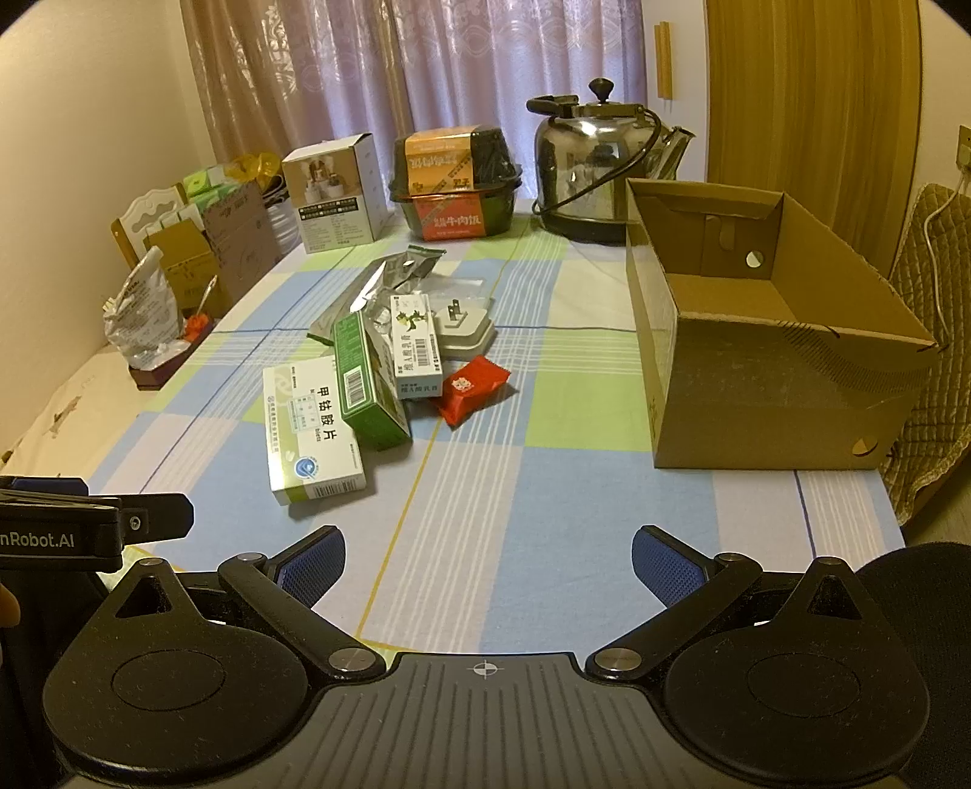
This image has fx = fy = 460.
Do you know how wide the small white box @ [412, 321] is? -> It's about 0.040 m across.
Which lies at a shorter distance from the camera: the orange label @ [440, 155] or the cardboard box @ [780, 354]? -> The cardboard box, it seems.
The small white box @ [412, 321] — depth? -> Maybe 0.412 m.
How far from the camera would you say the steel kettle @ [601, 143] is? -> 0.527 m from the camera.
